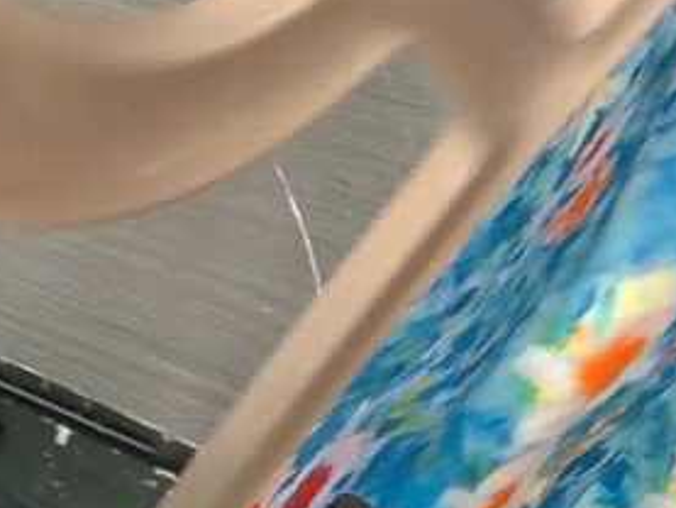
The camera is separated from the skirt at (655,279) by 8.5 in.
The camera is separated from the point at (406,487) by 8.9 in.
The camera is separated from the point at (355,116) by 17.3 in.
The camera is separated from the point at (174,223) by 18.2 in.
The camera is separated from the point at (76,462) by 18.6 in.
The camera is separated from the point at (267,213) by 17.7 in.
